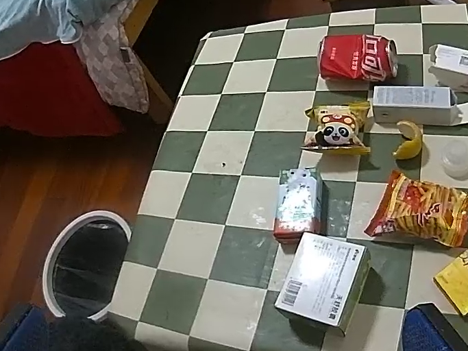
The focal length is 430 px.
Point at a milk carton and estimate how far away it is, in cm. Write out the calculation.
Pixel: (299, 205)
Endpoints: (275, 206), (323, 206)
Span in pixels = 323 - 275 = 48 px
Actual span ≈ 5.4 cm
Distance from the camera = focal length · actual span / span in pixels = 430 · 5.4 / 48 = 48.4 cm
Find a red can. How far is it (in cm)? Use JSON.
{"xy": [358, 56], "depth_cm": 54.7}
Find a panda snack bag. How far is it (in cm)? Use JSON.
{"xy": [338, 129], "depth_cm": 49.1}
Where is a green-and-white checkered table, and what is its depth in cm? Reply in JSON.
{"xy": [229, 145], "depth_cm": 61.1}
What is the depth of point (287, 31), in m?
0.696
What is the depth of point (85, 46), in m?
1.024
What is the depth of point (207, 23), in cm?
156.9
